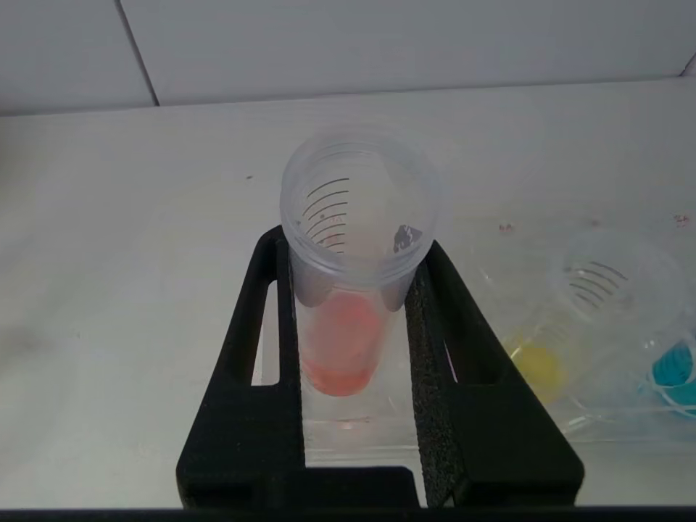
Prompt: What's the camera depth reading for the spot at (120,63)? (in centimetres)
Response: 32.0

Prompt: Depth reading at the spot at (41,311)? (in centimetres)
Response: 25.8

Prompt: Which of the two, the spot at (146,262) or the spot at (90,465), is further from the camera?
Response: spot at (146,262)

